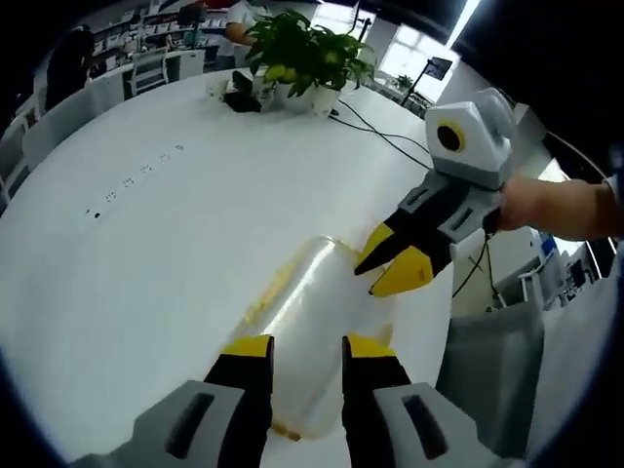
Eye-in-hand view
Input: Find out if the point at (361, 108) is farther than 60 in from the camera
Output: No.
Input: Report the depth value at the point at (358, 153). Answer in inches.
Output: 18.8
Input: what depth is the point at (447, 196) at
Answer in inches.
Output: 5.9
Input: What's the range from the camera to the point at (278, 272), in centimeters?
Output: 24.7
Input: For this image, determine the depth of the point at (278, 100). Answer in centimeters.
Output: 50.5
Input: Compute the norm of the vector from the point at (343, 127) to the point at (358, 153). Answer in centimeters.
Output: 15.2
